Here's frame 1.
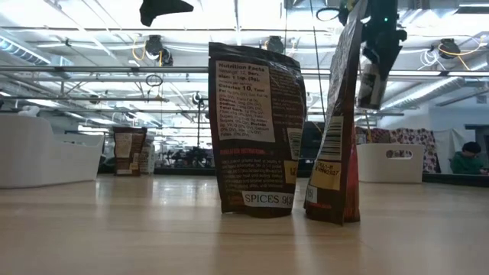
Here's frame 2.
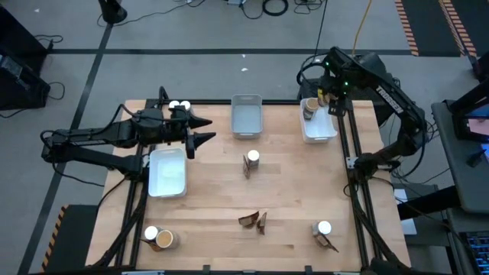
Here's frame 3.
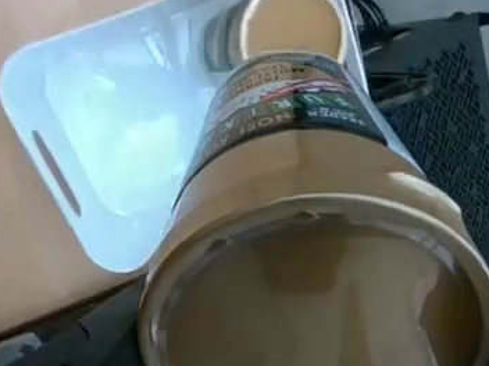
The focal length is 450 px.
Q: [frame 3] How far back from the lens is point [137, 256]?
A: 11.0 inches
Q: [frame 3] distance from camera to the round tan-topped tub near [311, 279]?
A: 2.7 inches
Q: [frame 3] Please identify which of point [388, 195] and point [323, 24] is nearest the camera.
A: point [388, 195]
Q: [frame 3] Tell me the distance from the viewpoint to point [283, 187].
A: 2.5 inches
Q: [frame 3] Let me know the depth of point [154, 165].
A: 13.3 inches
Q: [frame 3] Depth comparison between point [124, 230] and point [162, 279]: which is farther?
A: point [124, 230]
